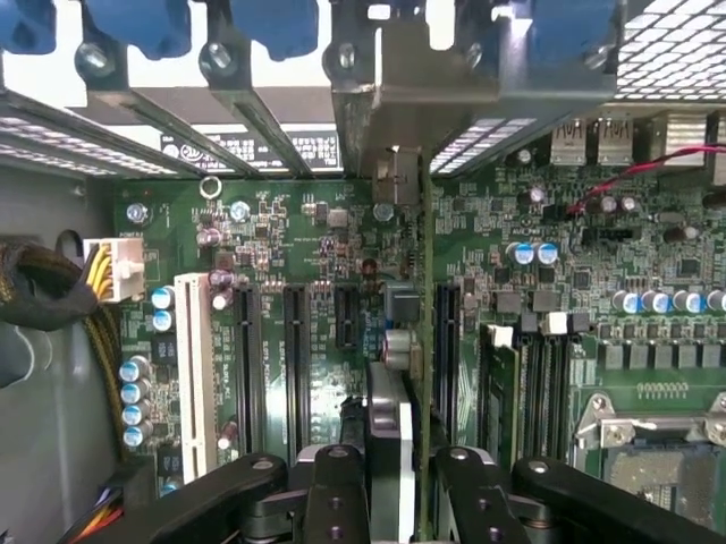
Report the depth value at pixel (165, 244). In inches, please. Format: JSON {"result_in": 7.1}
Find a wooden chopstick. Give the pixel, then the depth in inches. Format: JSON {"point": null, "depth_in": null}
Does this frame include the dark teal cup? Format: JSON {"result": false}
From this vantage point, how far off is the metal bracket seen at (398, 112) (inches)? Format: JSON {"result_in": 3.3}
